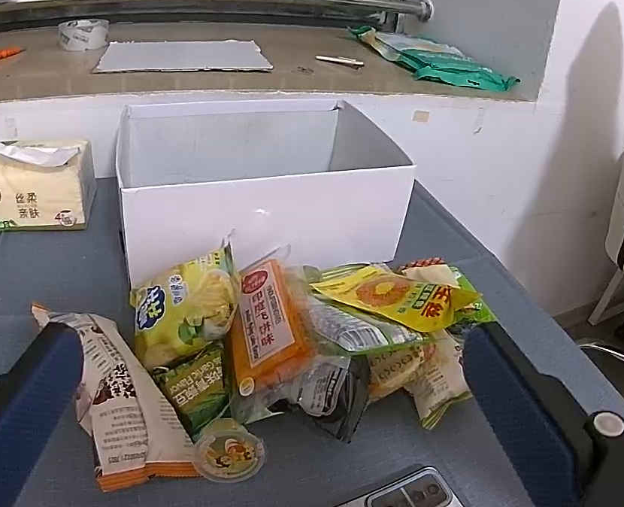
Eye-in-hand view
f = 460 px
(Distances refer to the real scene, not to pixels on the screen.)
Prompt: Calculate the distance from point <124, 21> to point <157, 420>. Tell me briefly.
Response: As the crow flies, point <124, 21> to point <157, 420> is 38.6 inches.

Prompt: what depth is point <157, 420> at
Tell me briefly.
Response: The depth of point <157, 420> is 10.8 inches.

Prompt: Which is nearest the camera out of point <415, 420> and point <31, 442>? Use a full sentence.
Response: Between point <415, 420> and point <31, 442>, the one that comes first in depth is point <31, 442>.

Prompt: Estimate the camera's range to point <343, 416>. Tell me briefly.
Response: Point <343, 416> has a depth from the camera of 12.2 inches.

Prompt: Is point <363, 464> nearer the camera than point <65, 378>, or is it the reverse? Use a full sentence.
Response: Out of point <363, 464> and point <65, 378>, closest to the camera is point <65, 378>.

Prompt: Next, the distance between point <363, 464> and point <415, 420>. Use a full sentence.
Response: The real-world distance between point <363, 464> and point <415, 420> is approximately 2.4 inches.

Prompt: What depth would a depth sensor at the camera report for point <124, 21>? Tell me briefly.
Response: Looking through the camera, point <124, 21> is about 36.4 inches away.

